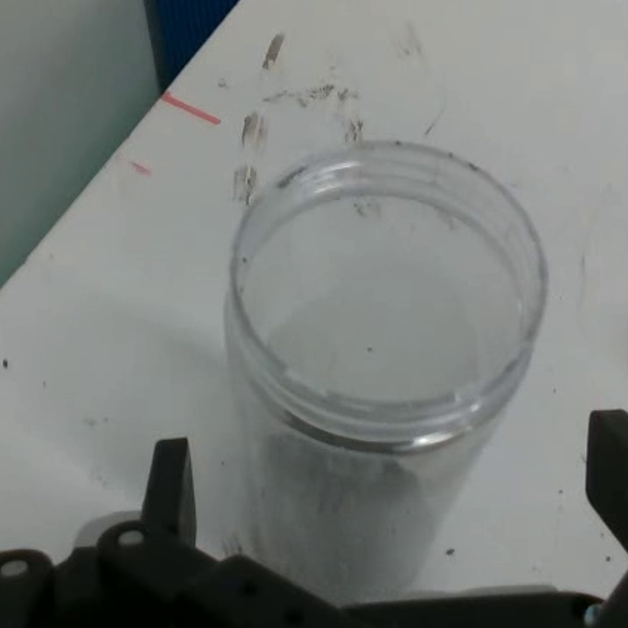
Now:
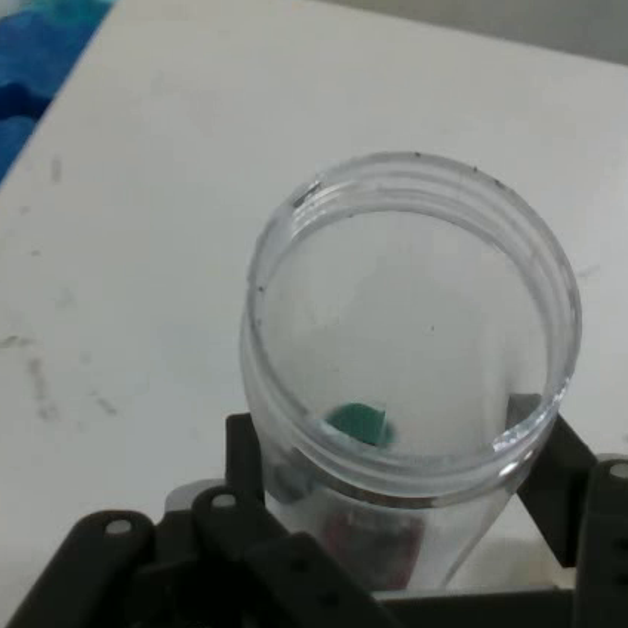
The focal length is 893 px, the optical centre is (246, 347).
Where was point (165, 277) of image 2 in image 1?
[557, 36]
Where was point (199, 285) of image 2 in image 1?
[608, 54]
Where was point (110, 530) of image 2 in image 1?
on the gripper
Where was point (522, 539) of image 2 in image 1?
out of view
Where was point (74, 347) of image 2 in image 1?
[413, 113]
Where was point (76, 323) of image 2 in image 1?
[419, 81]
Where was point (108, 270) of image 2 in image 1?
[475, 15]
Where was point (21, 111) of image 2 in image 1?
out of view
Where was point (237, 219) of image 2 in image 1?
out of view
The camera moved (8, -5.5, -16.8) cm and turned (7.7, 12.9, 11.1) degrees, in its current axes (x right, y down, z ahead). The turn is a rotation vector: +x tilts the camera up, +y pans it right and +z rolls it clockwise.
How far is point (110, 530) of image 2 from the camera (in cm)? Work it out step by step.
Match in image 1: it moves with the camera, so can't triangulate
Depth ≈ 14.0 cm
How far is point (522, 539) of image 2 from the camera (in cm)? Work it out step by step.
Match in image 1: out of view, so can't triangulate
Depth ≈ 54.6 cm
